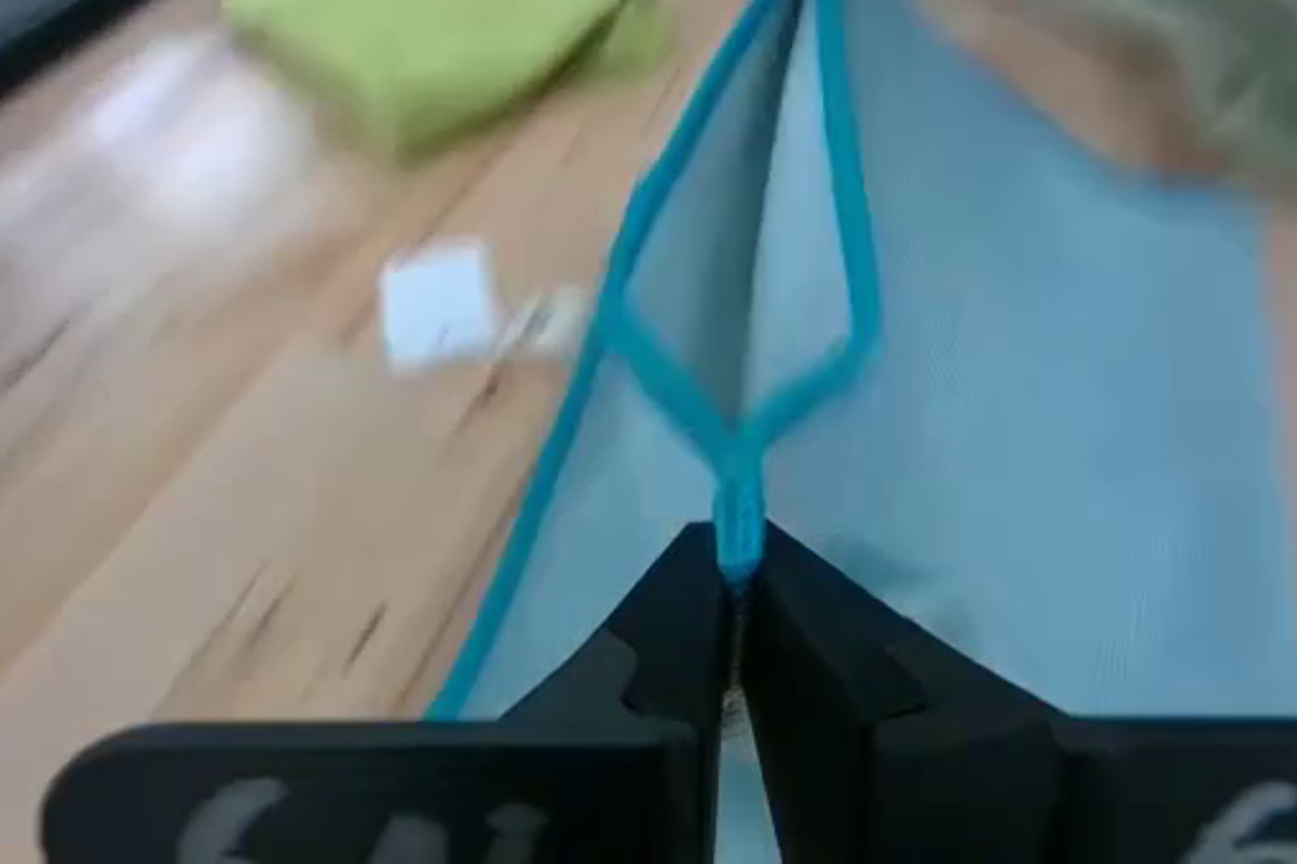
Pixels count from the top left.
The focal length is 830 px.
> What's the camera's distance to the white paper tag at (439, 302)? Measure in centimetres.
26.6 centimeters
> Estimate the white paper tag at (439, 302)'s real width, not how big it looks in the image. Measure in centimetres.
3.7 centimeters
